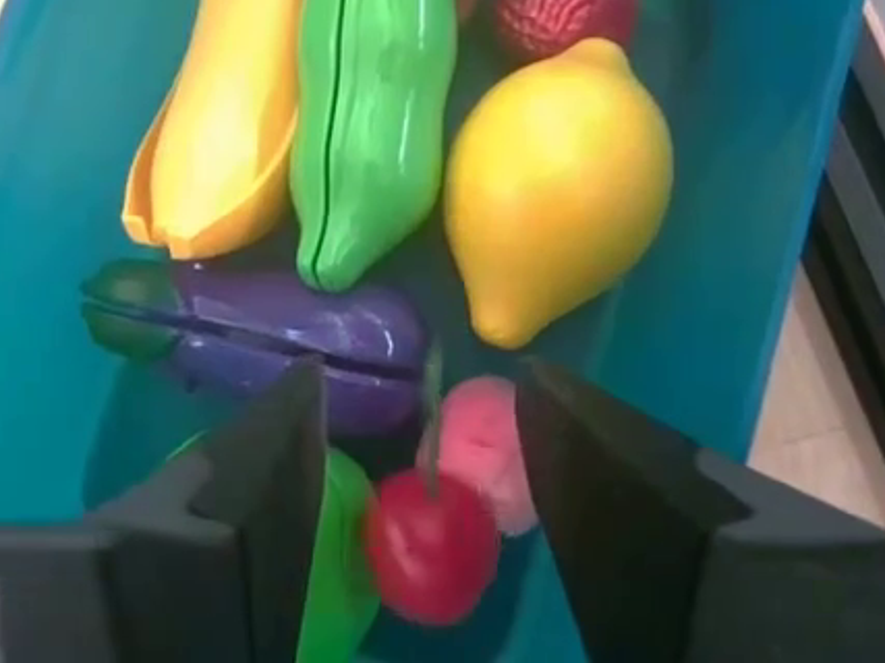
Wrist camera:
1. When the red cherry is moved to the strawberry at column 566, row 5, is the motion up or down in the image?
up
2. quick one: does the purple eggplant move right or left to get to the strawberry at column 566, row 5?
right
3. To put the lemon where the purple eggplant is, should it go right or left in the photo?
left
4. with the purple eggplant as reference, is the lemon up or down in the image
up
5. how far and which way, in camera directions (left/right, up/down, forward/back), is the strawberry at column 566, row 5 from the yellow banana at column 229, row 94? (in millimeters)
right: 67 mm, up: 20 mm and forward: 7 mm
